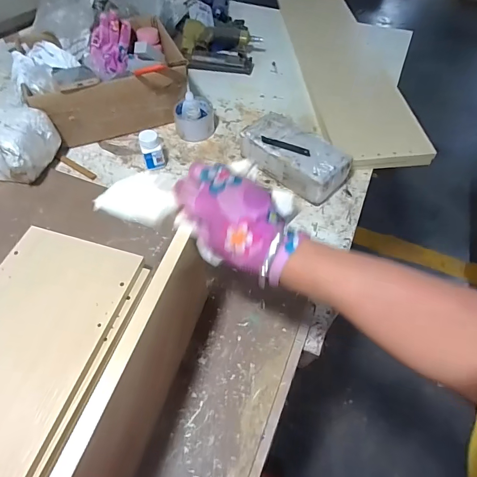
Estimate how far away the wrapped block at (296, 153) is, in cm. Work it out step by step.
Edge pixels: (247, 126), (339, 188)
Physical size ≈ 21.8 cm
Size in the image = √((339 − 247)² + (188 − 126)²) = 111 px
Focal length ≈ 350 px
Depth = focal length × physical size / size in the image = 350 × 21.8 / 111 = 68.7 cm
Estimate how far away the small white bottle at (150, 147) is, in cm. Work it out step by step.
Edge pixels: (147, 129), (157, 169)
Physical size ≈ 8.2 cm
Size in the image = √((157 − 147)² + (169 − 129)²) = 41 px
Depth = focal length × physical size / size in the image = 350 × 8.2 / 41 = 70.0 cm
